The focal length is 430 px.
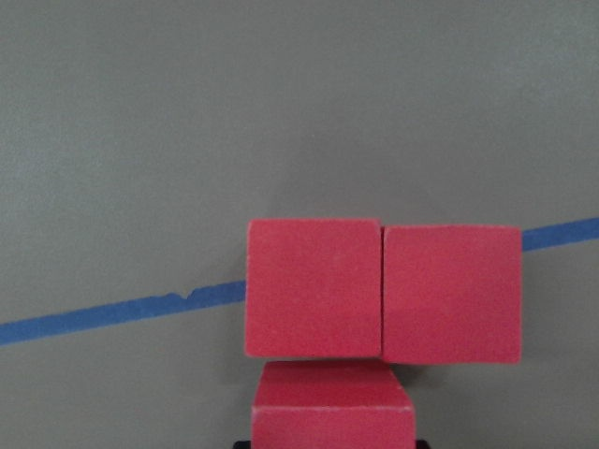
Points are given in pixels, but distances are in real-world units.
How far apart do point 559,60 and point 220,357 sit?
0.222 metres

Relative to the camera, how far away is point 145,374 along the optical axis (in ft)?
0.675

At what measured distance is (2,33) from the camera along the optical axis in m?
0.213

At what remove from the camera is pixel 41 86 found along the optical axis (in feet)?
0.696

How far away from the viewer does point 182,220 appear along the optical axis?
0.210m

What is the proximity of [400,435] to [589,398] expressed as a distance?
0.128 meters

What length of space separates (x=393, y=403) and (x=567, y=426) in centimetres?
12.2

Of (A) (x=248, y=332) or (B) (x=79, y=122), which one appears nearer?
(A) (x=248, y=332)

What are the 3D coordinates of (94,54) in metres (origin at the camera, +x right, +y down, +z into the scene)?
(-0.101, -0.085, 0.213)

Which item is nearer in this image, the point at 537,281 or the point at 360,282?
the point at 360,282

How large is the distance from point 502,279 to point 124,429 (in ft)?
0.591

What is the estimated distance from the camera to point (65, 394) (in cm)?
20.5

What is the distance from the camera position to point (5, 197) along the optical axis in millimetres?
209

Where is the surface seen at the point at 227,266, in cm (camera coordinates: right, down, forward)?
(-3.4, 1.9, 20.9)

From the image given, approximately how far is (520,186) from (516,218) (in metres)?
0.016

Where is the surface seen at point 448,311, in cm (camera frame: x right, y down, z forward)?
(5.5, 3.1, 15.9)

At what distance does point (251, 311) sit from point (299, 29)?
0.141 meters

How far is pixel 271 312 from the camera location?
15.8 cm

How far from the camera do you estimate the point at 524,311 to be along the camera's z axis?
0.208 m

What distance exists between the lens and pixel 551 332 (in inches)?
8.19

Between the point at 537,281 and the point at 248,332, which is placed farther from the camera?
the point at 537,281
